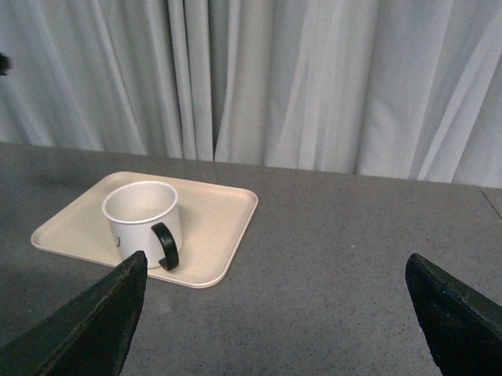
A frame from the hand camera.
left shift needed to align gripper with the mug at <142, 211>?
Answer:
Yes.
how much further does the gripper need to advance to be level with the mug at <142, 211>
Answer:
0.298 metres or so.
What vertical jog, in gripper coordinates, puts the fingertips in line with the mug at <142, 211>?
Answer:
The gripper should go 0.180 metres down.
